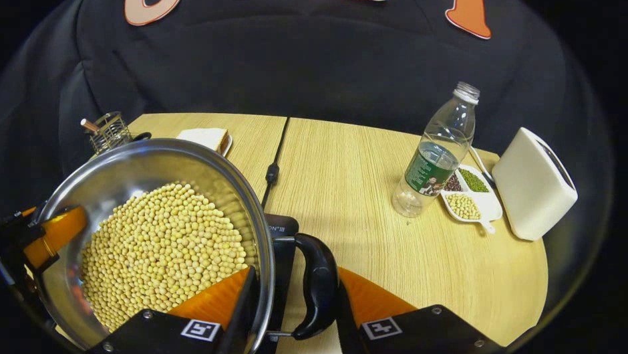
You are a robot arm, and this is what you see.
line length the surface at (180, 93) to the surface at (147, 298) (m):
0.503
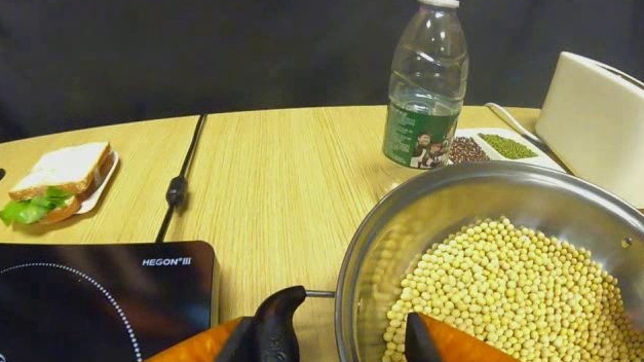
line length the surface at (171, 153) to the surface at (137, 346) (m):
0.331
